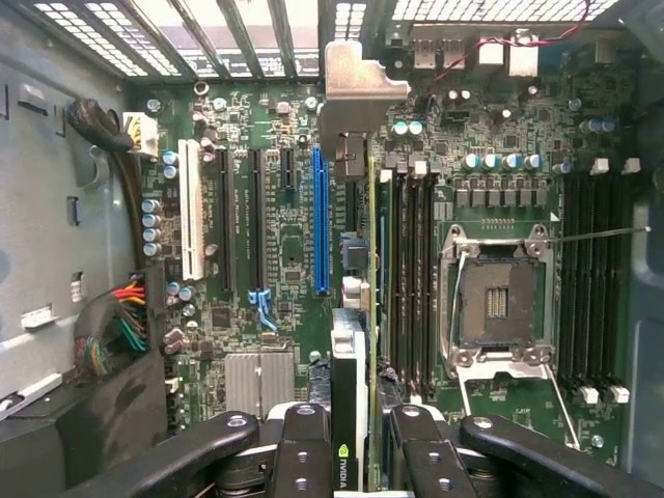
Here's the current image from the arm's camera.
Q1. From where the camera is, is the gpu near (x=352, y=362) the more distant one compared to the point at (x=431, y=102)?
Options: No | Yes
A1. No

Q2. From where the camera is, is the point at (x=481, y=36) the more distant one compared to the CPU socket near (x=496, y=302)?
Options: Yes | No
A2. No

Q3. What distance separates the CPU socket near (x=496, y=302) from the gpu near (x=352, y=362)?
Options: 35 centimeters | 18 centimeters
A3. 18 centimeters

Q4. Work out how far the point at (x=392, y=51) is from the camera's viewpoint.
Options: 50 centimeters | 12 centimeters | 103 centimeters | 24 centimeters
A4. 24 centimeters

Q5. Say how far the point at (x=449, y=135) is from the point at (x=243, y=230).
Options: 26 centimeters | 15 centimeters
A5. 15 centimeters

